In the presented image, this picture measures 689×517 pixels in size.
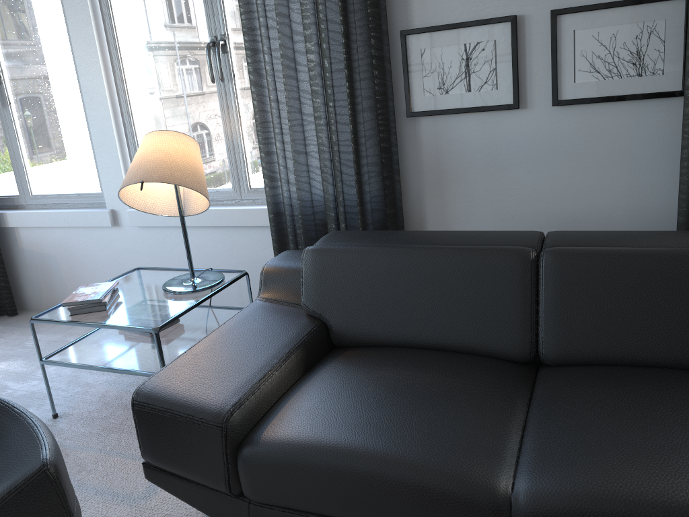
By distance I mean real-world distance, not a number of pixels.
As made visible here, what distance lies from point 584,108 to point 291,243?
50.3 inches

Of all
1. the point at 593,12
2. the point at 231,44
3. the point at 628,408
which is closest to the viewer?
the point at 628,408

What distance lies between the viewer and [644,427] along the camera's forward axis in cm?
125

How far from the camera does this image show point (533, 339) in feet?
5.37

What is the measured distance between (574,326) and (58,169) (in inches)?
109

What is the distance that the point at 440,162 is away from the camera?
2359mm

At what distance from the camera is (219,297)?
297 centimetres

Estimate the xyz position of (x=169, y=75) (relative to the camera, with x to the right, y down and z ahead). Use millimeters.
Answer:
(-821, -747, 2793)

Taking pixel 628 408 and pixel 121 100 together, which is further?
pixel 121 100

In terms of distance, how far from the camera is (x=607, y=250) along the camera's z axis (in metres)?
1.58

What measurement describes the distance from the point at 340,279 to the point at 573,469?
90cm

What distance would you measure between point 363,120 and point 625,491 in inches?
62.9

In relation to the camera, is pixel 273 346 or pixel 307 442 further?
pixel 273 346

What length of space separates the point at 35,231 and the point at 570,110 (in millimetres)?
2841

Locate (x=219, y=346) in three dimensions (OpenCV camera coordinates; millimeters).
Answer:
(-360, 323, 1721)

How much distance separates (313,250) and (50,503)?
0.99m

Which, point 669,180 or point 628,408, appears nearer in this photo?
point 628,408

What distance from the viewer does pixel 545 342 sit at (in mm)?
1621

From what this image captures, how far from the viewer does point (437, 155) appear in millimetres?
2355

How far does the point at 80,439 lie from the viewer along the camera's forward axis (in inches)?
83.0

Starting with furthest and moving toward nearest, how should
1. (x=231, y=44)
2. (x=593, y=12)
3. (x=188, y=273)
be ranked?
(x=231, y=44)
(x=188, y=273)
(x=593, y=12)

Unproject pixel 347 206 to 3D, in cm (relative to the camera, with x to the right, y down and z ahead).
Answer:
(1, -11, 242)

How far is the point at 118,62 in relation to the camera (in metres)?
2.85
